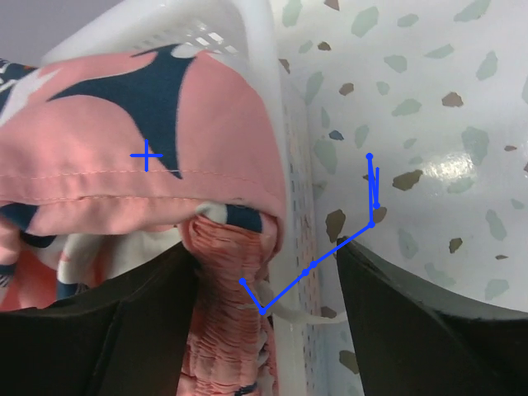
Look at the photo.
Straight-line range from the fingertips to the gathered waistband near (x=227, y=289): 38 millimeters.
